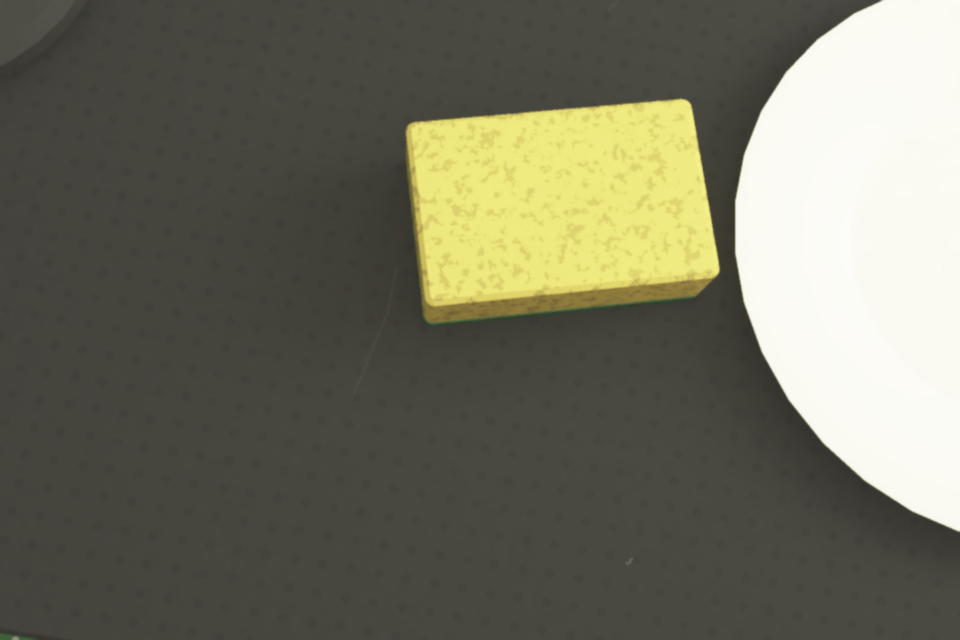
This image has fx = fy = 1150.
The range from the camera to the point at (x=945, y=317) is 463 mm.
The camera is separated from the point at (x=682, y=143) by 437 mm.
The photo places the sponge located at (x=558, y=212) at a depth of 427 mm.
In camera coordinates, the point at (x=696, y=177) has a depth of 434 mm.
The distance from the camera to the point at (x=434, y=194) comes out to 426 mm.
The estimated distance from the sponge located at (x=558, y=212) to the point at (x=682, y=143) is 56 mm.
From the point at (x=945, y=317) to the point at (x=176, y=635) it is 324 mm.
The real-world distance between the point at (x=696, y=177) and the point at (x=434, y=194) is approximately 100 mm.
